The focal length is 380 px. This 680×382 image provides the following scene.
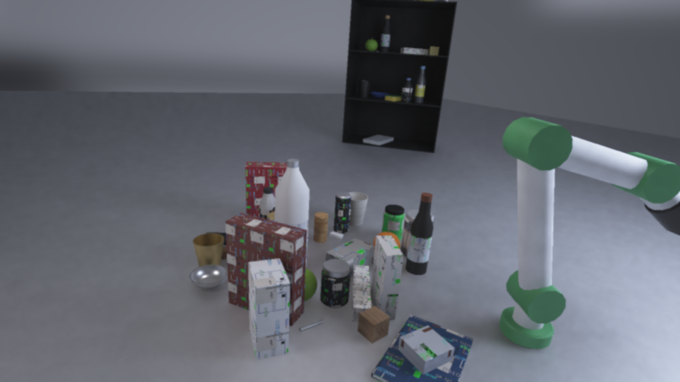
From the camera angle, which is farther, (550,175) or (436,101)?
(436,101)

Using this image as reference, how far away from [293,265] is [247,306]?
7.34 inches

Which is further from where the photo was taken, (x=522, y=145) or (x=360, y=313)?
(x=360, y=313)

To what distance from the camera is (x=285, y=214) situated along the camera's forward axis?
0.953m

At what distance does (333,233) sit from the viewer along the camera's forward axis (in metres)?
1.250

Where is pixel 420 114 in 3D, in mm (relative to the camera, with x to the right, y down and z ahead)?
(583, -556, 2762)

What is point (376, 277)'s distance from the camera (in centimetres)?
89.1

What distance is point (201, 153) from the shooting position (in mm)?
2134

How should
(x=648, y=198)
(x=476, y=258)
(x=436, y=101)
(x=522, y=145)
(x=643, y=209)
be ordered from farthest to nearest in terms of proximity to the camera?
(x=436, y=101)
(x=643, y=209)
(x=476, y=258)
(x=648, y=198)
(x=522, y=145)

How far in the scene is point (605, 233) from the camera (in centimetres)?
143.1

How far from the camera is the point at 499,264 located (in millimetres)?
1153

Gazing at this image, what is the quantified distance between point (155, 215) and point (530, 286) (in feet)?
3.847

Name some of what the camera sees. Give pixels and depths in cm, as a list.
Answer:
- box (269, 308): 70.3 cm
- cup (210, 252): 99.0 cm
- bottle (420, 238): 102.6 cm
- jar (335, 283): 87.2 cm

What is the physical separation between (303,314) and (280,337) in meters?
0.139

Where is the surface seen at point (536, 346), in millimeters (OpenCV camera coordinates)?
(417, 331, 805)

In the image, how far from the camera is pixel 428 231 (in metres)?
1.020

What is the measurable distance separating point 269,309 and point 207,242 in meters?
0.427

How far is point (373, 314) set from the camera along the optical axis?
32.08 inches
